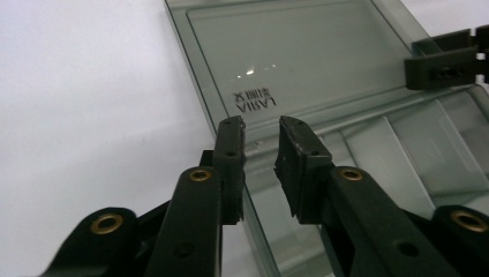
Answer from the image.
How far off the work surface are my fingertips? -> 0.06m
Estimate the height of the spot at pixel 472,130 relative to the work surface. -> 0.03m
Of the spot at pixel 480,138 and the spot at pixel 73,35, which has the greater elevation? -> the spot at pixel 480,138
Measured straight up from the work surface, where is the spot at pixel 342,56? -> 0.00m
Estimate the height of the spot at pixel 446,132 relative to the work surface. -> 0.04m
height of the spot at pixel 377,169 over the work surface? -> 0.02m
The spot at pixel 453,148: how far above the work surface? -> 0.04m
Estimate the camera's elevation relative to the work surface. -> 0.16m
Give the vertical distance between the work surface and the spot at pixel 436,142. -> 0.03m
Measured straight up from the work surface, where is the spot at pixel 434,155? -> 0.02m
